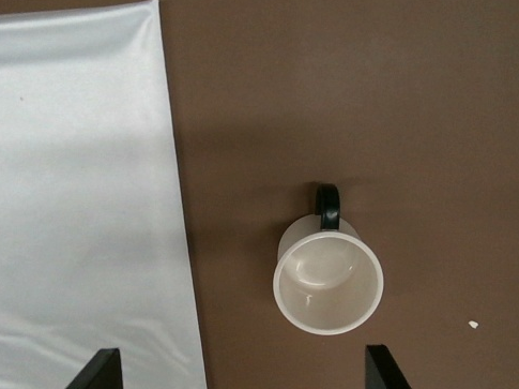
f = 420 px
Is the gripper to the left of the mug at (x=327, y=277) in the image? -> Yes.
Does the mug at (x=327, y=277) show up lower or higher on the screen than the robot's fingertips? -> Higher.
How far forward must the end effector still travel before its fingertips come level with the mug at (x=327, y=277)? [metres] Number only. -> 0.275
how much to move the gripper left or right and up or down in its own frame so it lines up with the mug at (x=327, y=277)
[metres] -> right: 0.073; down: 0.053
